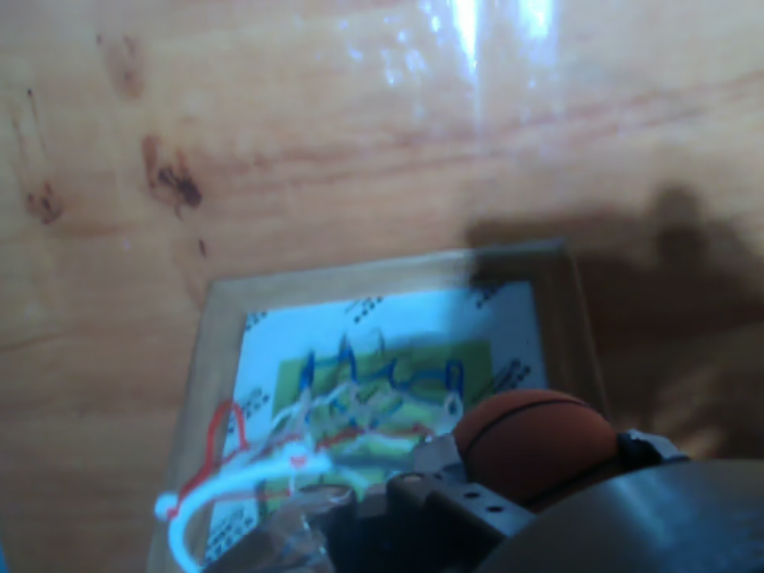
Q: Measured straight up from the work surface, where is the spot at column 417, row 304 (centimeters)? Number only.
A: 3.6
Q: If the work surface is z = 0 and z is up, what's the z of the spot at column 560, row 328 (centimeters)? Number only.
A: 6.4
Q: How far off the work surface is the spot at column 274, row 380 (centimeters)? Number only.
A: 7.6
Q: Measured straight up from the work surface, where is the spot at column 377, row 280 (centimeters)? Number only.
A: 1.8
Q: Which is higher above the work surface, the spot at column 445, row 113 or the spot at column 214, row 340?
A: spot at column 214, row 340
